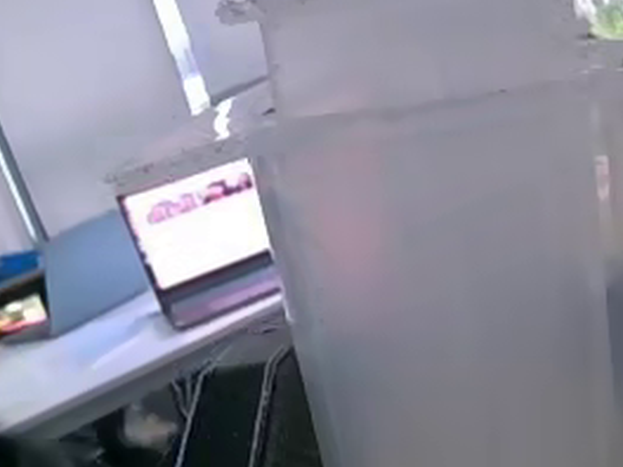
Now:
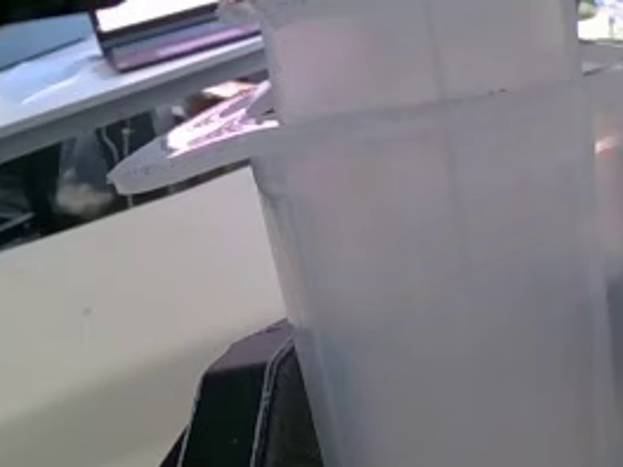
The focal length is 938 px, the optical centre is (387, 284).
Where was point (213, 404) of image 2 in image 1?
on the gripper
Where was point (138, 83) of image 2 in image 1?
[195, 342]
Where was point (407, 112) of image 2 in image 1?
moved
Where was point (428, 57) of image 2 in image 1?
moved
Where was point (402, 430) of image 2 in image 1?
moved
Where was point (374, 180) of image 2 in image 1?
moved
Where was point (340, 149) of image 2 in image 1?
moved
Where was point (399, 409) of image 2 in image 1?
moved
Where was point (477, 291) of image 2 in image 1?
moved
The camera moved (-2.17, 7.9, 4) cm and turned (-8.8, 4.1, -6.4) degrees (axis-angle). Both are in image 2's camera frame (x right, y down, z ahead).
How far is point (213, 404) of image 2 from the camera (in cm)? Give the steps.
In image 1: it moves with the camera, so can't triangulate
Depth ≈ 7.8 cm
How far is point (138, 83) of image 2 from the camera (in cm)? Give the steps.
In image 1: (195, 342)
Lens distortion: small
With the camera's turn undone = (195, 342) rotated by (8.8, -4.1, 6.4) degrees = (126, 171)
Shift in y = 171 - 83 = 88 px
Pixels from centre = 171 - 284 = -113 px
Depth = (focal length * move down - pixels from centre * move ahead) / shift = (938 * 7.9 - (-113) * 4) / 88 = (7410.2 - (-452)) / 88 = 7862.2 / 88 = 89.3 cm
